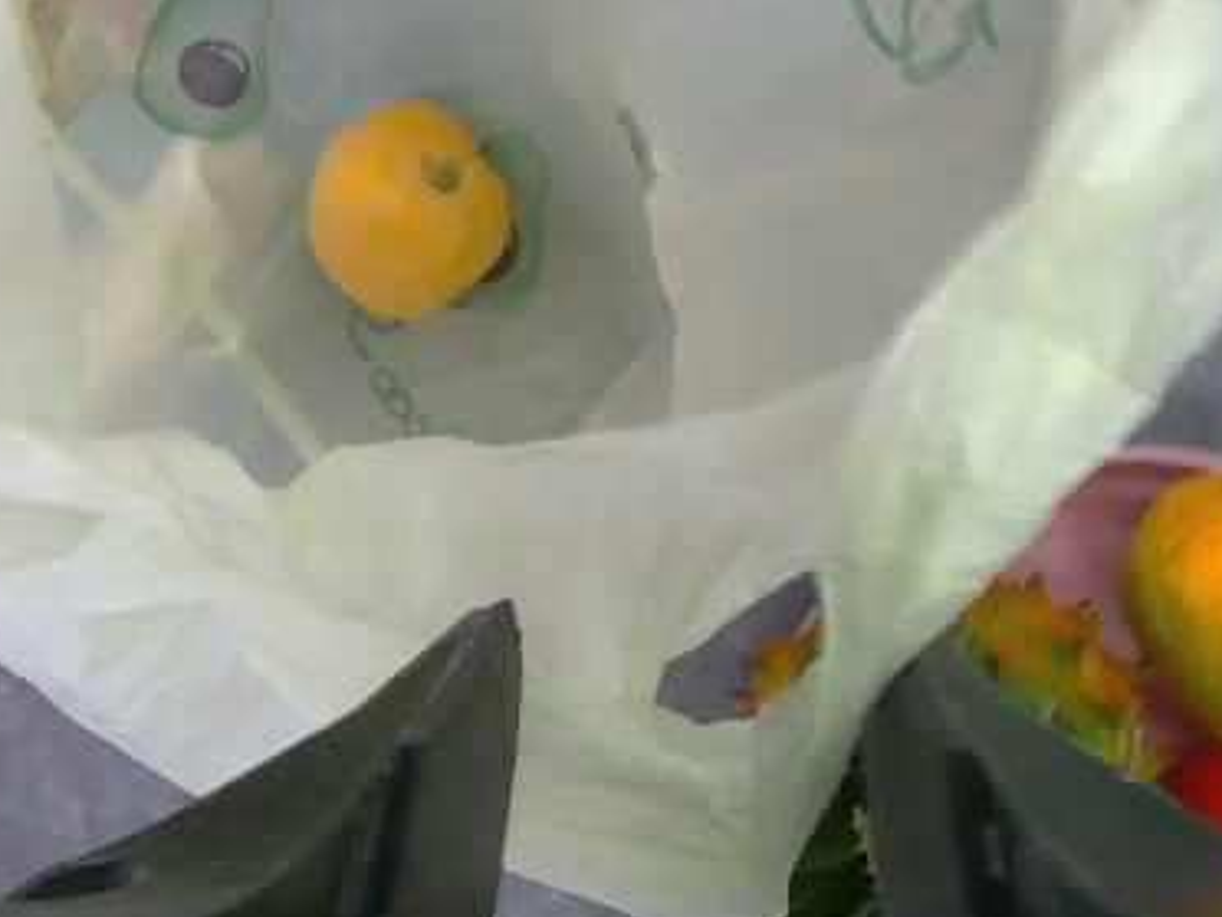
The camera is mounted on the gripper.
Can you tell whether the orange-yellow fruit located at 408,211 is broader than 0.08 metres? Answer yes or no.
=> no
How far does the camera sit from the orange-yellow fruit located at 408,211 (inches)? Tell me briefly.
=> The camera sees the orange-yellow fruit located at 408,211 at a depth of 15.1 inches.
